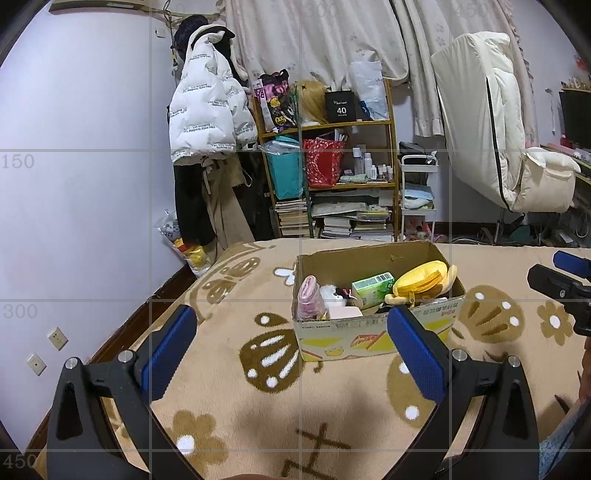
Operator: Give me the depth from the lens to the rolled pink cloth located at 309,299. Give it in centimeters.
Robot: 25.7 cm
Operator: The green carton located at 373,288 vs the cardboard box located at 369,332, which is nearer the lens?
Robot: The cardboard box
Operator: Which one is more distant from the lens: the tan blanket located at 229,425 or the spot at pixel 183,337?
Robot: The tan blanket located at 229,425
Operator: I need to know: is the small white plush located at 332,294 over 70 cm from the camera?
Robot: No
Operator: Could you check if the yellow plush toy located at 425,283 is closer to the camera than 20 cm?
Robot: No
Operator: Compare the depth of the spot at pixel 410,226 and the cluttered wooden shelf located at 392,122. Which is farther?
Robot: The spot at pixel 410,226
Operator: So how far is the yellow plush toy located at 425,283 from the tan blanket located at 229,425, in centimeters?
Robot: 32.6 cm
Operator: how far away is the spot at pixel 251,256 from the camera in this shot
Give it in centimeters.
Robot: 65.5 cm
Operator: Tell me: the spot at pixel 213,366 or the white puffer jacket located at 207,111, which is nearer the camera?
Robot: The spot at pixel 213,366
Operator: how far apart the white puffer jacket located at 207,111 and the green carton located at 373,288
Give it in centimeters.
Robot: 91.1 cm
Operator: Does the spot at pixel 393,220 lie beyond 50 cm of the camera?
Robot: Yes
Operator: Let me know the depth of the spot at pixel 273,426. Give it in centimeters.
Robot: 22.8 cm
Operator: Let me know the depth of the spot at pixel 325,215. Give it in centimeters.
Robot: 124.2 cm
